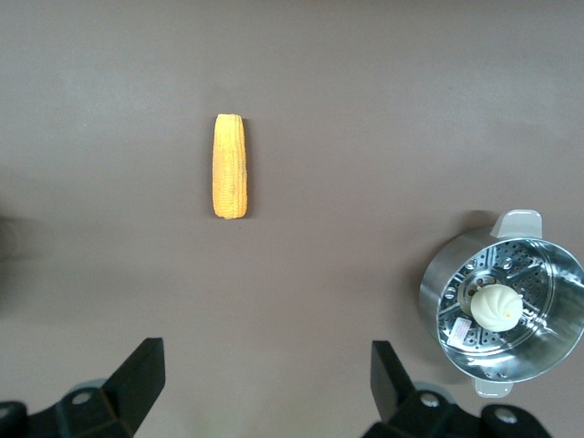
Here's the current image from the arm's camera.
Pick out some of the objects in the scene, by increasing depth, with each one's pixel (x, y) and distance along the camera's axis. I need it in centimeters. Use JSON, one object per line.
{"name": "yellow corn cob", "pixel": [229, 156], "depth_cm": 50.7}
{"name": "white garlic bulb", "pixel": [496, 307], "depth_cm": 56.6}
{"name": "metal strainer pot", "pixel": [547, 279], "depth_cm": 58.0}

